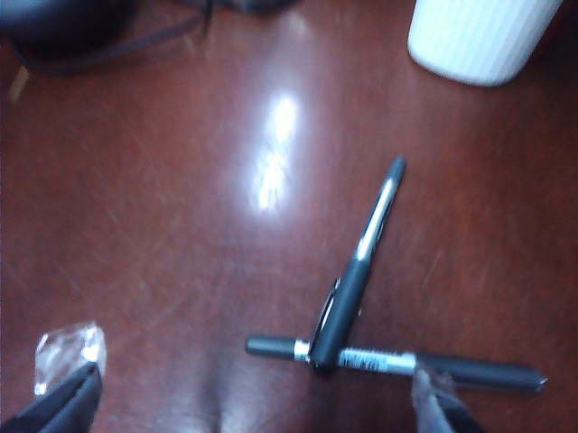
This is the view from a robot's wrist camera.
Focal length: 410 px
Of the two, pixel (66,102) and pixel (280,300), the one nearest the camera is pixel (280,300).
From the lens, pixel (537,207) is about two hundred forty-one millimetres away.
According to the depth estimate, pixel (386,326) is two hundred five millimetres from the camera.
